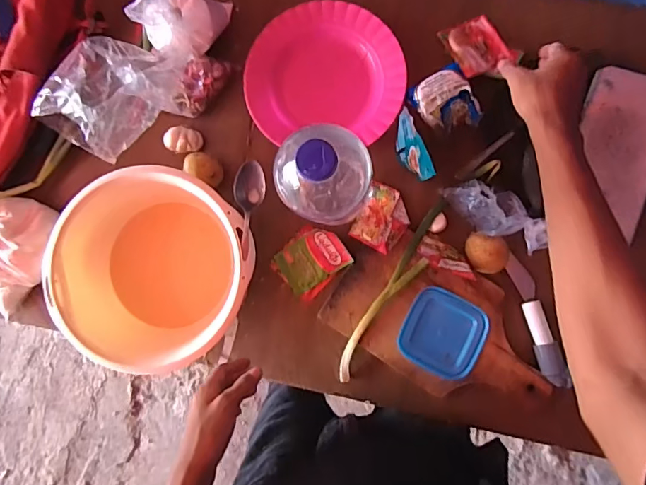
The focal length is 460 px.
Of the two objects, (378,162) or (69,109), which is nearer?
(69,109)

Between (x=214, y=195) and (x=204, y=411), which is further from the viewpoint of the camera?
(x=214, y=195)

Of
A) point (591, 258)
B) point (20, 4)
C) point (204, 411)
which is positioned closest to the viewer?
point (591, 258)

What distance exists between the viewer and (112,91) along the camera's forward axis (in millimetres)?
476

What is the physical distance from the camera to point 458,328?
628 millimetres

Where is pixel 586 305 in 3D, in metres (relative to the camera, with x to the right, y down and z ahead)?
(0.204, 0.047, 0.372)

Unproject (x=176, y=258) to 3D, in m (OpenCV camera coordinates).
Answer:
(-0.211, 0.019, 0.664)

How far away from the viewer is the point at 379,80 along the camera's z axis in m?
0.630

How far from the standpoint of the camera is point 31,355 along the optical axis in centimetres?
144.0

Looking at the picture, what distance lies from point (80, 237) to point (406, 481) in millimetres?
471

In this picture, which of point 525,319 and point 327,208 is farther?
point 525,319

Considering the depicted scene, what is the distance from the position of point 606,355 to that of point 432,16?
486mm

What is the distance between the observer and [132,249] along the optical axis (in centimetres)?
65.0

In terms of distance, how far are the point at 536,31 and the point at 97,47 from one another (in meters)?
0.577

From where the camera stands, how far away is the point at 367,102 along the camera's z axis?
636 mm

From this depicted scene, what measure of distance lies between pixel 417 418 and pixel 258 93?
49.2cm

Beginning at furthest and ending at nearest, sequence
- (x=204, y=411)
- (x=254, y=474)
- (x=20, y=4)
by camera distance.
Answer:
(x=20, y=4) → (x=254, y=474) → (x=204, y=411)

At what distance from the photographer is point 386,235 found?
2.056 feet

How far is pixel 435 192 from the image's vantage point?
2.088ft

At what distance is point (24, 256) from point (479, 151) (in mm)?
612

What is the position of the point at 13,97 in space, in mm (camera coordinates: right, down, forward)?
(-429, -202, 611)

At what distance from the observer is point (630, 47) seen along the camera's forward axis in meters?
0.643

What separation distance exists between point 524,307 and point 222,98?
1.641 ft
